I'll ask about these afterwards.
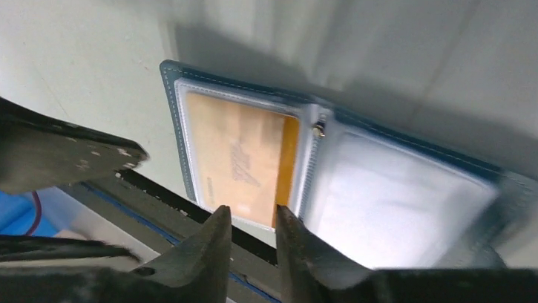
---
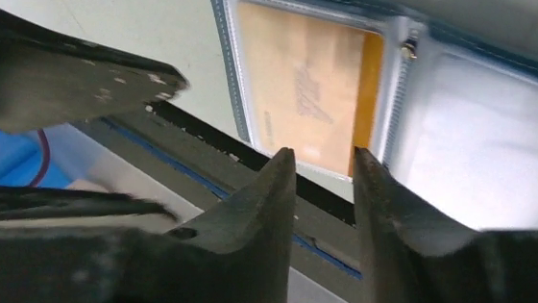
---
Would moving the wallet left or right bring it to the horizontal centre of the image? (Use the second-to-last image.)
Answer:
Left.
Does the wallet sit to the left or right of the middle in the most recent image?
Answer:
Right.
